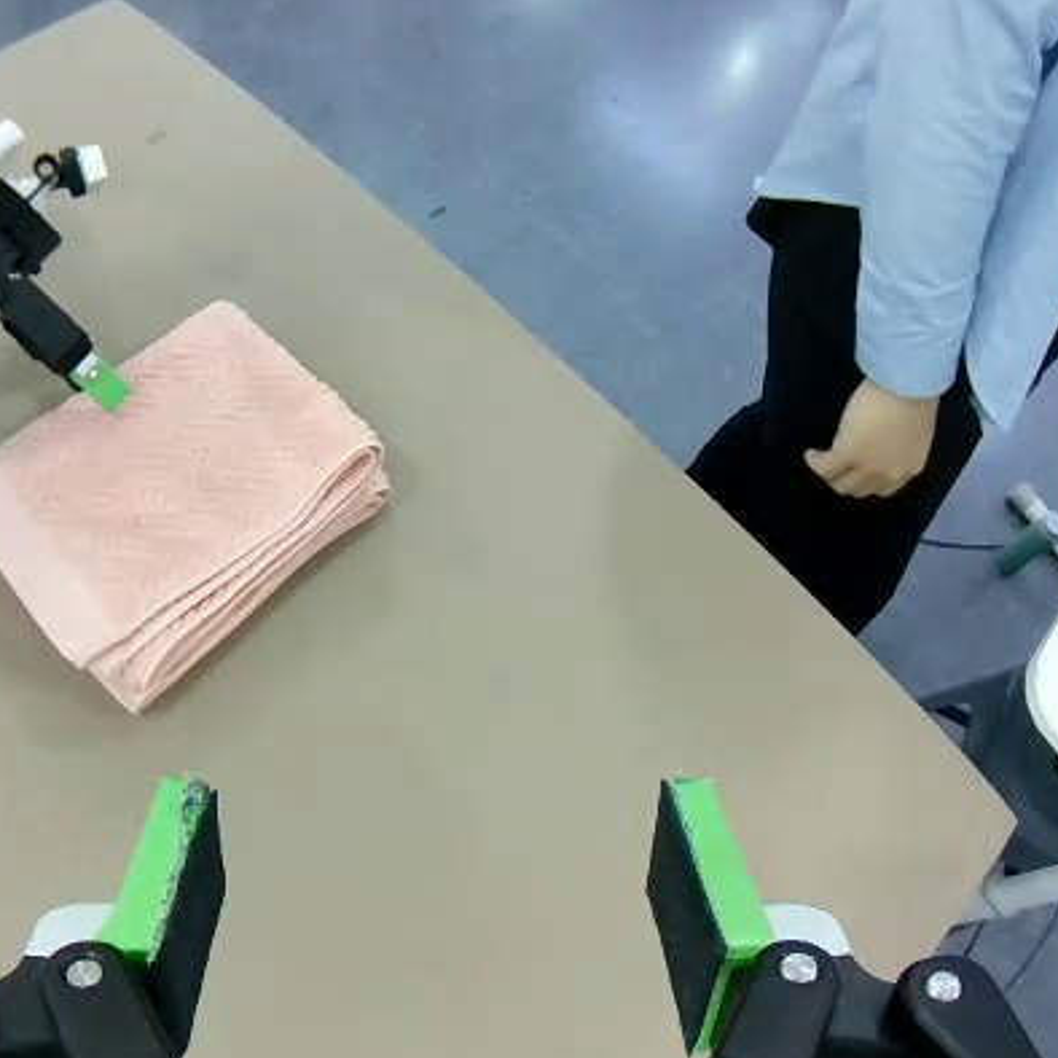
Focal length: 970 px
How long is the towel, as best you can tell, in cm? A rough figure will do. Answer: I'd put the towel at 25 cm.
